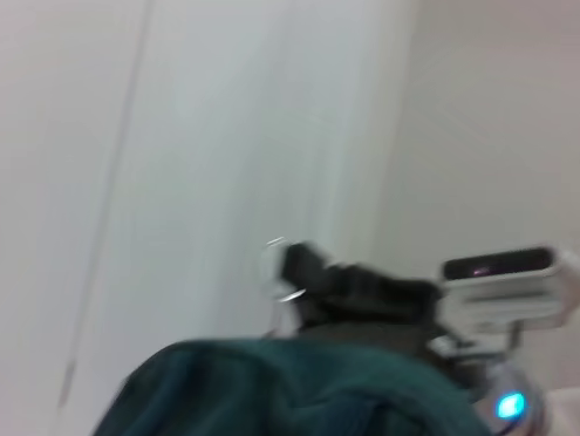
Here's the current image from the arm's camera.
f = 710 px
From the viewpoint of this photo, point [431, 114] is 1493 mm away.
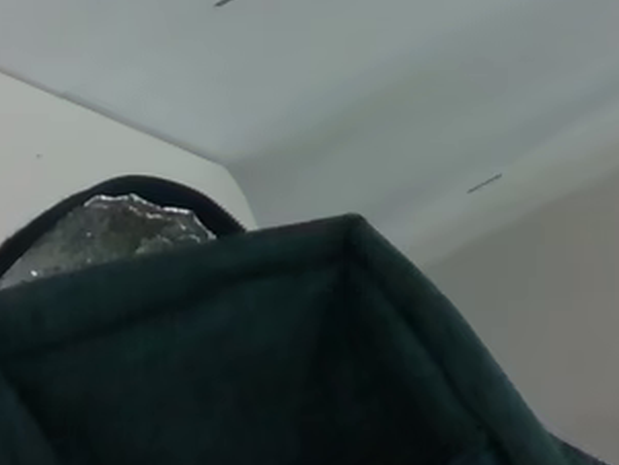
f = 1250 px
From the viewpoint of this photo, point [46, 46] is 619 mm away.
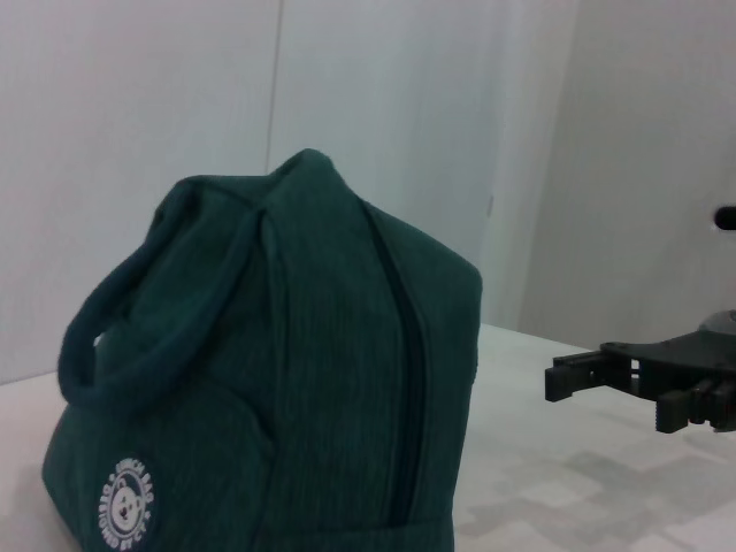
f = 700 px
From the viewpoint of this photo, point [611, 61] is 1427 mm away.
